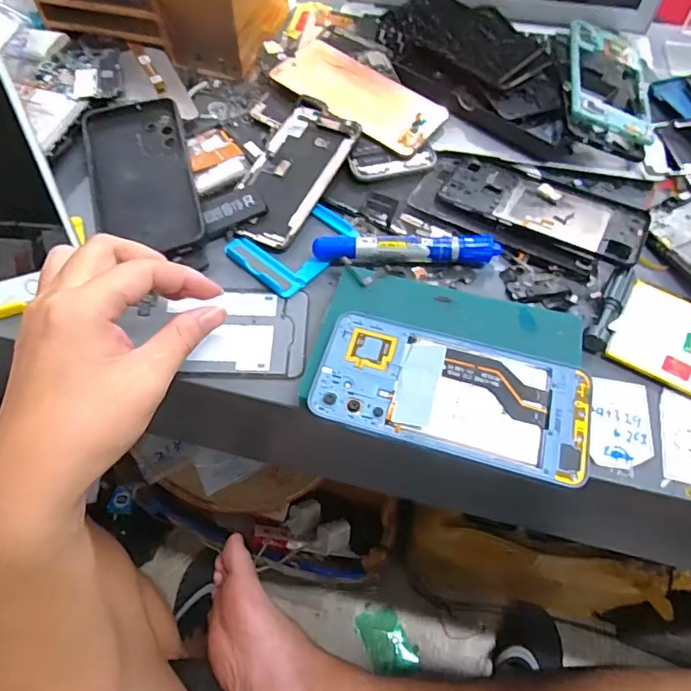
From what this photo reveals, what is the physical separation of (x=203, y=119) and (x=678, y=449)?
0.450 meters

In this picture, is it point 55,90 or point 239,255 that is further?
point 55,90

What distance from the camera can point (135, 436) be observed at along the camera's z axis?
0.886 feet

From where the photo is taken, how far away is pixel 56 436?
0.793 ft

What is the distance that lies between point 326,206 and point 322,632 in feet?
2.572

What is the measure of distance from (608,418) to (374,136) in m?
0.287

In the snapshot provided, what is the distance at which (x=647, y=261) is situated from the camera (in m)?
0.382

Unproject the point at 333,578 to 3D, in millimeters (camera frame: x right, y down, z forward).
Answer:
(-18, 350, 758)

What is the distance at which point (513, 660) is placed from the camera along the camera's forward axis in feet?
2.656

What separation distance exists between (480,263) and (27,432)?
302 millimetres

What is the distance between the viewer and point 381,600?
0.911 m

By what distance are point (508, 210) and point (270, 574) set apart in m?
0.644

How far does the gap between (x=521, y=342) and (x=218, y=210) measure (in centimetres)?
24.8

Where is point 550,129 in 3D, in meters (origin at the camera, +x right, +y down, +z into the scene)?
(0.178, -0.187, 0.438)

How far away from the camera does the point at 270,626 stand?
0.524m

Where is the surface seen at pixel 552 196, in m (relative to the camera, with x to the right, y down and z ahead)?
(0.167, -0.120, 0.407)

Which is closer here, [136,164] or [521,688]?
[136,164]

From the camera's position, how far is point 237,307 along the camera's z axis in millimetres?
359

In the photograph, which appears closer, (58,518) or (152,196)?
(58,518)

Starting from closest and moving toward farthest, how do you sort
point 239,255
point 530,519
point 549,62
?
point 239,255, point 549,62, point 530,519

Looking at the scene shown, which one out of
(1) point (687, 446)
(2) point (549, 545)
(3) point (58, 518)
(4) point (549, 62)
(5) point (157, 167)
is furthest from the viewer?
(2) point (549, 545)

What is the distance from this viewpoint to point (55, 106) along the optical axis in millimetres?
442

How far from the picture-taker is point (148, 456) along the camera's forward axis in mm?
728
